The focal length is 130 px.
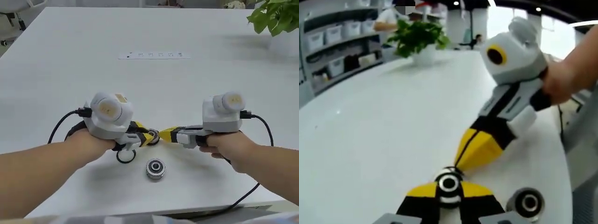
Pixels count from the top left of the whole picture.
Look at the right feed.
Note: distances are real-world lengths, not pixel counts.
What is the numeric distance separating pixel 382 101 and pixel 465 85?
256 mm

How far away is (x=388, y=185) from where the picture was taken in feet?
0.425

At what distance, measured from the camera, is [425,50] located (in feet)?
2.175

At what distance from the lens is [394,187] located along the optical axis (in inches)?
5.06

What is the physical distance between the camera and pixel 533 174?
0.433ft

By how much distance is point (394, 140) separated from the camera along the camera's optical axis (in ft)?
0.656

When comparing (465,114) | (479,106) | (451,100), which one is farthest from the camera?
(451,100)

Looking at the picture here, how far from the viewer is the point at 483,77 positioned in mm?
476

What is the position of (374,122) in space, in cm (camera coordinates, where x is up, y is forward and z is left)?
(-1.9, 25.0, 16.0)

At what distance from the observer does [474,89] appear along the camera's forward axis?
1.207 ft

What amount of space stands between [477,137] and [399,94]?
304 mm

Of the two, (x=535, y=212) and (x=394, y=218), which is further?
(x=535, y=212)

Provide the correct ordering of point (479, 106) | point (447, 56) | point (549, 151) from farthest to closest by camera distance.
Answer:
point (447, 56)
point (479, 106)
point (549, 151)

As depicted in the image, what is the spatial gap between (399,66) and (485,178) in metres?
0.835

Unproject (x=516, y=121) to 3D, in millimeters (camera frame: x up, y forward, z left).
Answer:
(-8, 109, -63)

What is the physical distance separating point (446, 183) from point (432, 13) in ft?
13.240

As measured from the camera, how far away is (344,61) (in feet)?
4.808

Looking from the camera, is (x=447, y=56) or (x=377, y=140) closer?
(x=377, y=140)

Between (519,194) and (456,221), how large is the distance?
0.069 m

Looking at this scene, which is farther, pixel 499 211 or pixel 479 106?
pixel 479 106

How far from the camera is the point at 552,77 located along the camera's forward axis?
0.413 feet

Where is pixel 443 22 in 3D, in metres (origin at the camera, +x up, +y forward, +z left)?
(2.955, 3.576, 0.135)

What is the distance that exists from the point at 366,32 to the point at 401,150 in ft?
7.514
